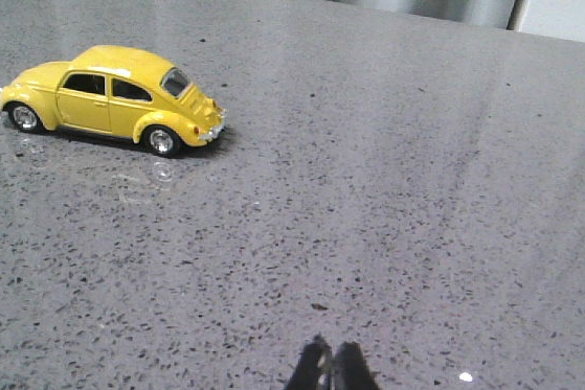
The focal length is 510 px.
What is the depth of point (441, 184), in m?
0.281
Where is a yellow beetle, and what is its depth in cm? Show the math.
Position in the image: (116, 91)
Opposite edges: (107, 134), (122, 47)
Size in the image = sqrt((122 - 107)^2 + (134 - 47)^2) = 88 px
Real size: about 4.4 cm
Distance from the camera = focal length * real size / size in the image = 510 * 4.4 / 88 = 25.5 cm
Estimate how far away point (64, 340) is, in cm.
16.3
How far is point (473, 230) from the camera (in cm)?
24.8
